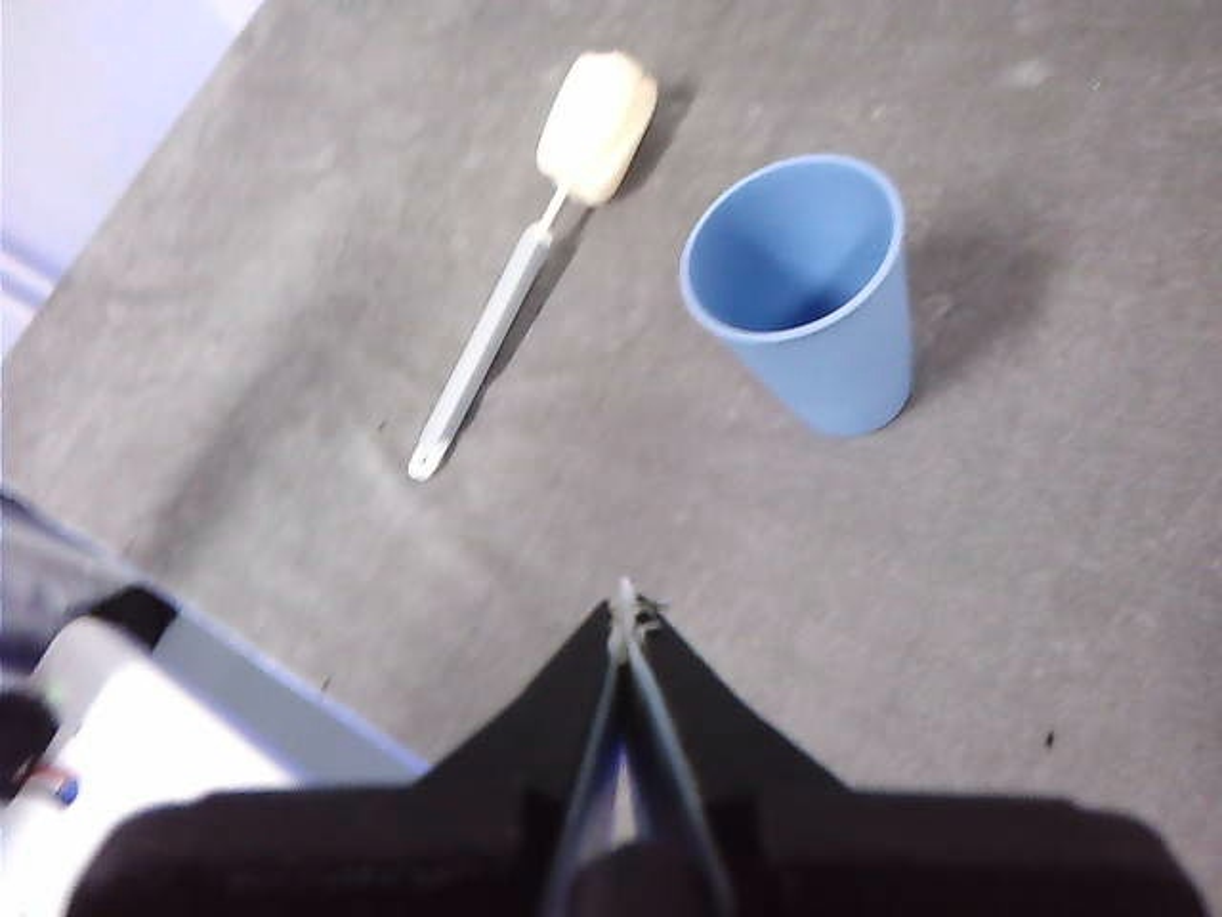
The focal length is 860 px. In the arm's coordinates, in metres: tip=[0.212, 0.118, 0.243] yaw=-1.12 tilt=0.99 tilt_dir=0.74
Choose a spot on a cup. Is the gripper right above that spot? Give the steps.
Cup: pixel (806, 289)
Going straight down, the gripper lands at: (869, 844)
Error right in the picture: about 0.013 m, after correcting for the viewing angle (in raw pixels, the point is left of the landing spot)
Error up in the picture: about 0.219 m
Picture right, in the arm's axes = (cos(yaw), sin(yaw)) = (cos(-1.12), sin(-1.12)) = (0.436, -0.900)
Picture up, in the arm's axes = (-sin(yaw), cos(yaw)) = (0.900, 0.436)
Move = error right * picture right + error up * picture up = 0.013 * (0.436, -0.900) + 0.219 * (0.900, 0.436) = (0.203, 0.084) m
New position = tip + move = (0.212, 0.118) + (0.203, 0.084) = (0.415, 0.202) m
Distance to move = sqrt(0.203^2 + 0.084^2) = 0.220 m
Lined up (within 0.02 m)? 0.220 >= 0.02, so no
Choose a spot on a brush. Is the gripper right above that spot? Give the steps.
Brush: pixel (526, 268)
Going straight down, the gripper lands at: (869, 844)
Error right in the picture: about -0.149 m
Error up in the picture: about 0.314 m
Picture right, in the arm's axes = (cos(yaw), sin(yaw)) = (cos(-1.12), sin(-1.12)) = (0.436, -0.900)
Picture up, in the arm's axes = (-sin(yaw), cos(yaw)) = (0.900, 0.436)
Move = error right * picture right + error up * picture up = -0.149 * (0.436, -0.900) + 0.314 * (0.900, 0.436) = (0.218, 0.271) m
New position = tip + move = (0.212, 0.118) + (0.218, 0.271) = (0.430, 0.389) m
Distance to move = sqrt(0.218^2 + 0.271^2) = 0.348 m
Lined up (within 0.02 m)? 0.348 >= 0.02, so no
